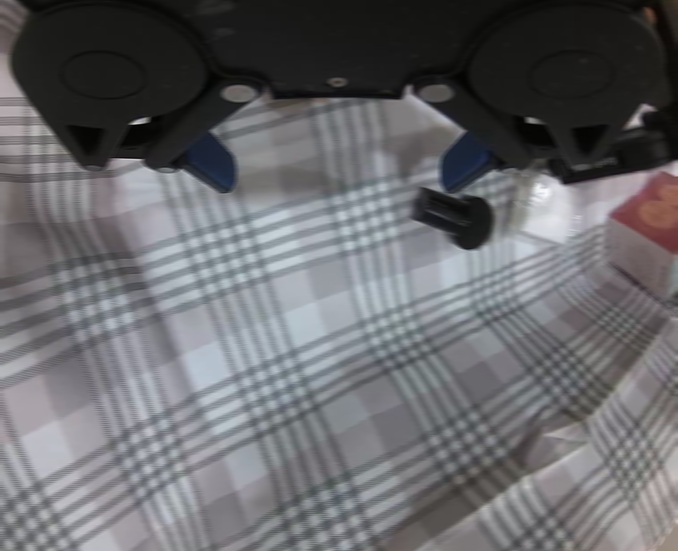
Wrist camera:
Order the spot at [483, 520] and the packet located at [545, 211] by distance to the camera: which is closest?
the spot at [483, 520]

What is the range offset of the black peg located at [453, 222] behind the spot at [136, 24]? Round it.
about 7 in

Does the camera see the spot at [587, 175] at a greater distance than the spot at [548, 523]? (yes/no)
yes

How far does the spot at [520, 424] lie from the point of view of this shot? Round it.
about 7 in

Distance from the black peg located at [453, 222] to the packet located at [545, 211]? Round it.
about 4 in

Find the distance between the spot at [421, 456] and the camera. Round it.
about 7 in

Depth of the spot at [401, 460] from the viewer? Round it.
about 7 in

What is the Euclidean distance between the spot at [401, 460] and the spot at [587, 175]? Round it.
about 8 in

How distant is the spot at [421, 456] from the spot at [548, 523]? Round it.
about 4 in

